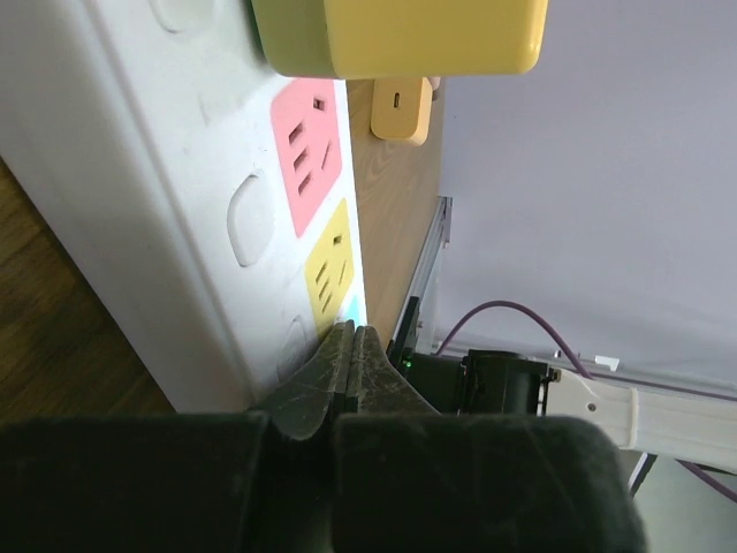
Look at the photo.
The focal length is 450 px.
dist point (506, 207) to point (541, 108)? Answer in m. 0.149
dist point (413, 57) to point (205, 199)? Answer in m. 0.038
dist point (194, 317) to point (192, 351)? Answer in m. 0.011
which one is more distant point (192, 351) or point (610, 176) point (610, 176)
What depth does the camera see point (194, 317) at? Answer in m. 0.078
